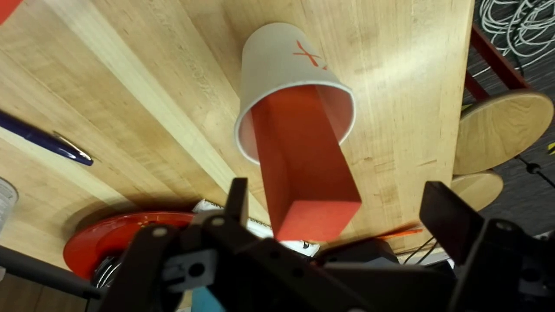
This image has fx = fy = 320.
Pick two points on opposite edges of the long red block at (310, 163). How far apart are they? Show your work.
Real size ≈ 4.7 cm
Edge pixels: (262, 174), (343, 156)
Size in pixels = sqrt((343 - 262)^2 + (174 - 156)^2) = 83 px
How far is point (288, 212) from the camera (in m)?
0.147
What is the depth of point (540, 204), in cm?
295.1
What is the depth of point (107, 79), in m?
0.258
